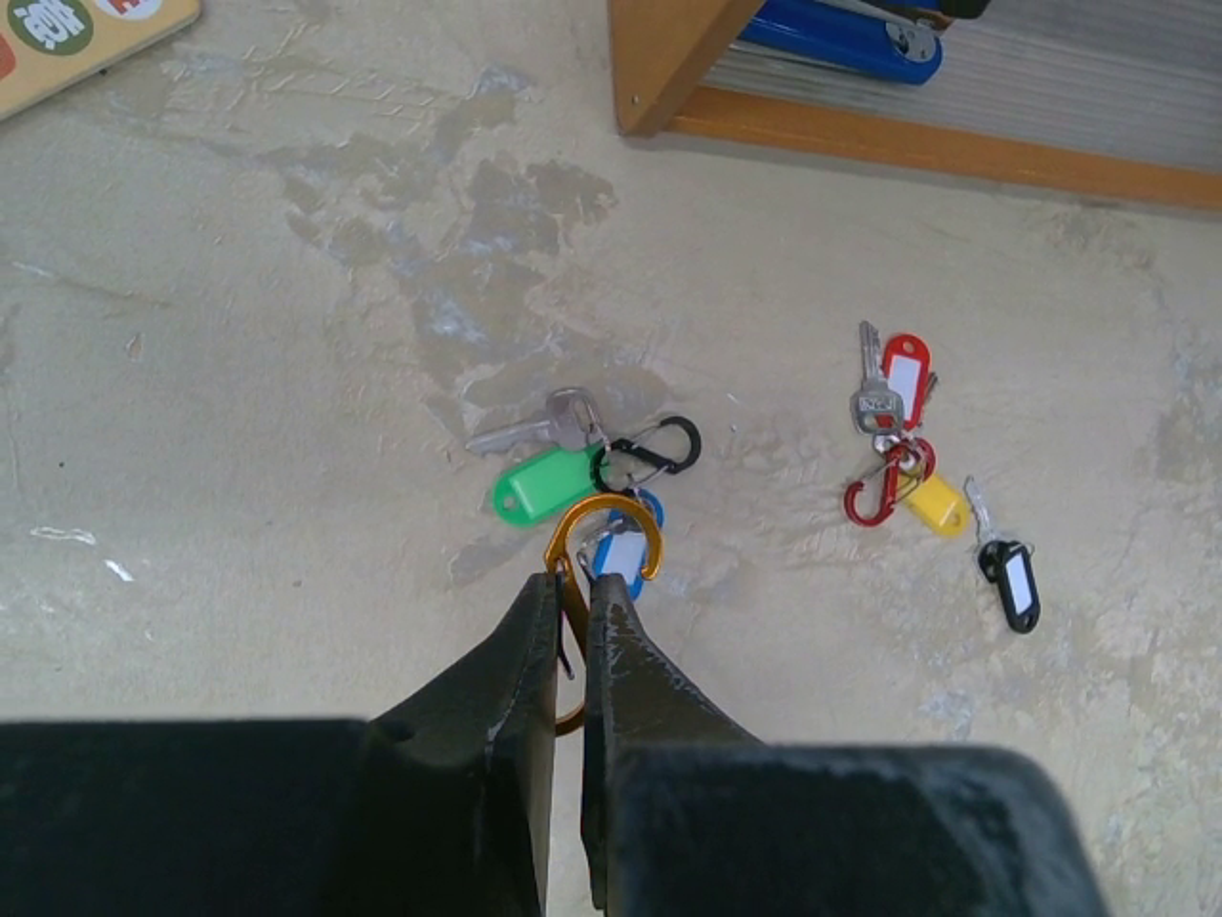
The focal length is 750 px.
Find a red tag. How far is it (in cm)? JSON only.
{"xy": [905, 354], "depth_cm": 35.2}
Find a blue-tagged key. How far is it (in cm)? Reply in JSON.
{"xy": [621, 553], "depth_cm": 29.5}
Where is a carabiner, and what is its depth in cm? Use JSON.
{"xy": [631, 444], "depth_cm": 29.6}
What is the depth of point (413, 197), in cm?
28.0
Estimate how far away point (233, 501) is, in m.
0.251
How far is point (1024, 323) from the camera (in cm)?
38.6
